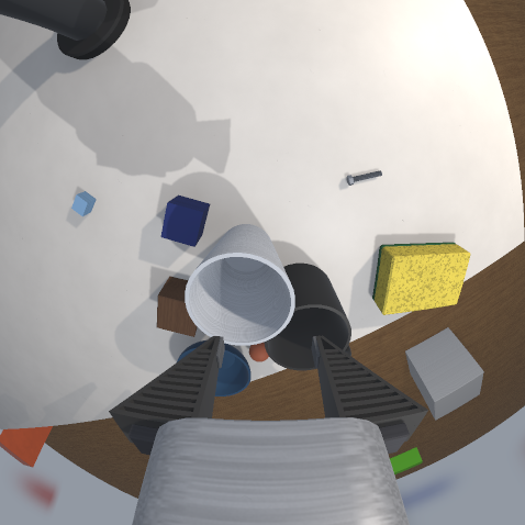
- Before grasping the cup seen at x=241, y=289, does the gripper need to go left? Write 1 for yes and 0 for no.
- 1
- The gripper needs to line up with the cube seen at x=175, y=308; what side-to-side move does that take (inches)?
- 3.8 in to the left.
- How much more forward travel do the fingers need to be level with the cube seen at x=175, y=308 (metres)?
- 0.120 m.
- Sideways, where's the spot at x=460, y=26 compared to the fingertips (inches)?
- 9.1 in to the right.
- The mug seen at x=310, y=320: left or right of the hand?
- Right.
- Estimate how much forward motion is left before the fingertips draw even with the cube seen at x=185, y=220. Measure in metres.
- 0.129 m.
